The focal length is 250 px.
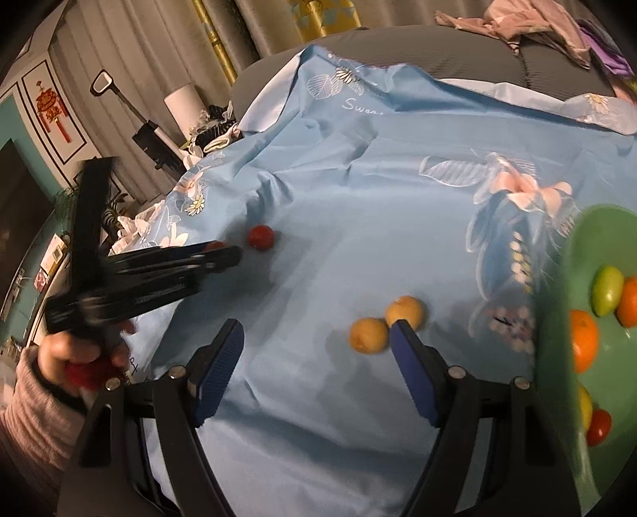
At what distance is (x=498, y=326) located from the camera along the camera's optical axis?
12.2 centimetres

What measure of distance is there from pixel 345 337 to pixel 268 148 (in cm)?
40.4

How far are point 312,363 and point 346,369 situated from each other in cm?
2.6

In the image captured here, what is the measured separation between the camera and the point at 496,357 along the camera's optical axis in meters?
0.111

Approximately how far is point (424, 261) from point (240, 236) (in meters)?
0.192

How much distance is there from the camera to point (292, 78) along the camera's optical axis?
45.2cm

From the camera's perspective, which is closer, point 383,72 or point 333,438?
point 333,438

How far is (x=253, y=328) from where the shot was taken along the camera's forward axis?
8.01 inches

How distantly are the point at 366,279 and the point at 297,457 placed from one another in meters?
0.146

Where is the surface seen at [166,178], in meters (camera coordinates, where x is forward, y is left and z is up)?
(1.615, 1.239, 0.663)

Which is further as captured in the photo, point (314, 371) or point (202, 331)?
point (202, 331)

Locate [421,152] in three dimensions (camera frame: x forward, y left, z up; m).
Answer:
(0.279, -0.133, 0.142)

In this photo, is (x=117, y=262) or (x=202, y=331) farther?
(x=202, y=331)

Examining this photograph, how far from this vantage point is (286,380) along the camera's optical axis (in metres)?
0.165

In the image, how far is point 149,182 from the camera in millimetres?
1681

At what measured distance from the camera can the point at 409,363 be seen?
0.089 meters

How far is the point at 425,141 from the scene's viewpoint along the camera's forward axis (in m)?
0.303

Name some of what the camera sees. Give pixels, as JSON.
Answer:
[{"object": "grey ribbed sofa", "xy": [438, 52]}]
